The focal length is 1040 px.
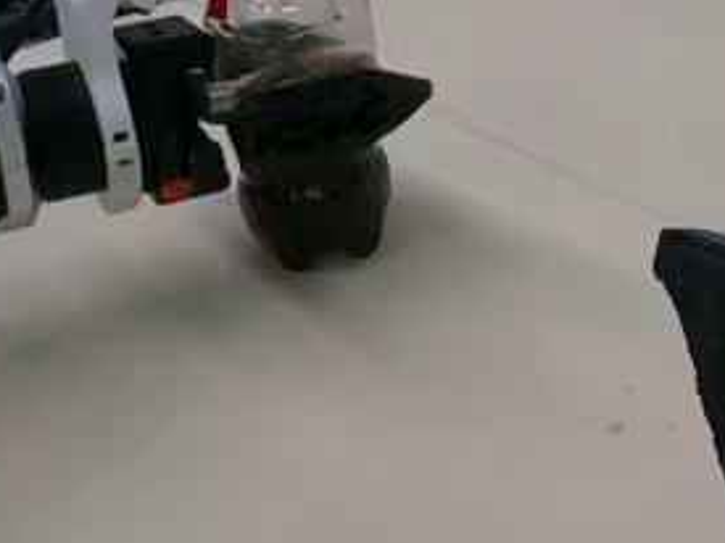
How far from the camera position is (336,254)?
0.410 meters

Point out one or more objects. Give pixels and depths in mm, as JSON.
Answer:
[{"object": "bottle", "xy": [317, 222], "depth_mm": 395}]

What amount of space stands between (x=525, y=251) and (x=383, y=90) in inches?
3.16

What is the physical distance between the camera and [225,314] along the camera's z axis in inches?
14.98

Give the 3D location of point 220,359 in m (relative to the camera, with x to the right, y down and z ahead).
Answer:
(-0.048, 0.029, 0.357)

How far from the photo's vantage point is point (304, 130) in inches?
14.66

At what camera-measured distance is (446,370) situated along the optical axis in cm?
34.7

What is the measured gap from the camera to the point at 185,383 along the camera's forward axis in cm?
34.8

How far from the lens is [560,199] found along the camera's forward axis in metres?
0.431

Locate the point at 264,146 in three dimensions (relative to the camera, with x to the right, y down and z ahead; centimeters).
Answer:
(-3.4, -4.5, 37.3)

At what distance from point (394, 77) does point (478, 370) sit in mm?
110

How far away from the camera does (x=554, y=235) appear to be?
0.410m

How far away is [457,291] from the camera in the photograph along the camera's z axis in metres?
0.383
